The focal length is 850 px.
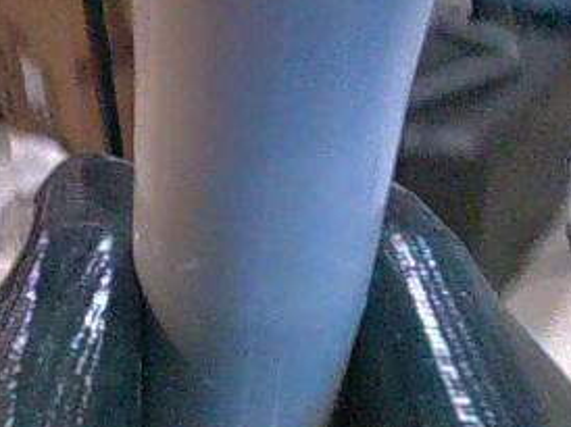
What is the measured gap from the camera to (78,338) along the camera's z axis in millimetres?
62

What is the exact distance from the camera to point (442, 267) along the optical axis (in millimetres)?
75

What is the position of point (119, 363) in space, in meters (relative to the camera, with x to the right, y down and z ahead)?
(-0.012, 0.011, 0.062)

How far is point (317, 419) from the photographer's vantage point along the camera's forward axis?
0.251 feet

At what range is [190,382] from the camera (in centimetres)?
7.1

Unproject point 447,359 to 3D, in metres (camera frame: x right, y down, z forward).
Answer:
(0.012, 0.011, 0.068)

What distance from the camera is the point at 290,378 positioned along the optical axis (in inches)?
2.78

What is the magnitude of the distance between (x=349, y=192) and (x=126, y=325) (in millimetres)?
20

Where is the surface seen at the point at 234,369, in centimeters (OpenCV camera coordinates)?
(-0.4, 1.2, 6.9)

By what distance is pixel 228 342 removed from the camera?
0.221ft

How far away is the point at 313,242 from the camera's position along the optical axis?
0.206ft

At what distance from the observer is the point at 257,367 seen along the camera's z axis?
69 mm

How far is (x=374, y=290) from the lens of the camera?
7.5 cm
